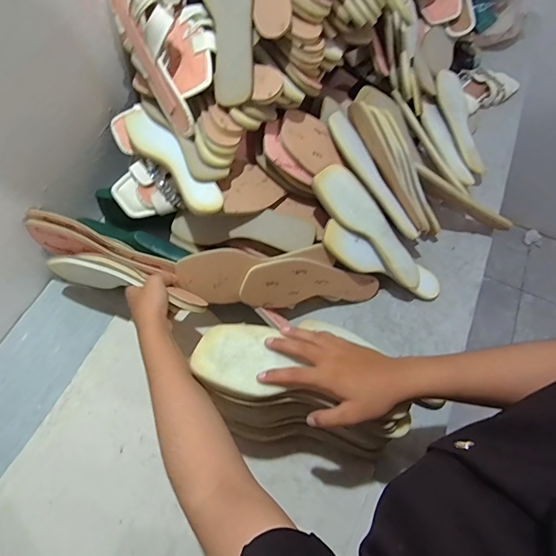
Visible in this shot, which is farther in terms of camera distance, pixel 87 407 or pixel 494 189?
pixel 494 189

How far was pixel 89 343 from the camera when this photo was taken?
0.63 m

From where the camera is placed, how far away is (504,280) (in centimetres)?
154.2

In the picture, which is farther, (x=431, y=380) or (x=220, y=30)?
(x=220, y=30)

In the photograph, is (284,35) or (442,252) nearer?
(284,35)

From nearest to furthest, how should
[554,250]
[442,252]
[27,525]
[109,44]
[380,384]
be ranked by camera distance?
[380,384], [27,525], [109,44], [442,252], [554,250]

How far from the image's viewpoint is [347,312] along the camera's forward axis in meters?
0.67

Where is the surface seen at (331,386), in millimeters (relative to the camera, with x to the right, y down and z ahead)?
(55, 112, 410)

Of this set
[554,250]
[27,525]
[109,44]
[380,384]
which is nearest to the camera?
[380,384]

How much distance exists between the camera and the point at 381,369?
1.346ft

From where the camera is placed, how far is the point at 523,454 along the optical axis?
0.27m

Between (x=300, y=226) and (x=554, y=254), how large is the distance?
1453 mm

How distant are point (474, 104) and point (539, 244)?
997mm

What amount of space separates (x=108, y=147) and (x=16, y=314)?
323 mm

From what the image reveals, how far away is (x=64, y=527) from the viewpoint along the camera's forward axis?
50.7cm

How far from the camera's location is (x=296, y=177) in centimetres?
61.5

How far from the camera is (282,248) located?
0.62 m

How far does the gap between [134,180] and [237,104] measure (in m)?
0.20

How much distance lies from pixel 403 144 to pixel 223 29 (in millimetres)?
324

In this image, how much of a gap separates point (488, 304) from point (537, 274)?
10.83 inches

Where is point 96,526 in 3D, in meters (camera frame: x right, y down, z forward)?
(-0.240, 0.328, 0.509)

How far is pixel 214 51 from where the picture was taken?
55.1 cm

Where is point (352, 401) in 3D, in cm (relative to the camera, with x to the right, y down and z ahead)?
(7.5, 12.4, 39.8)
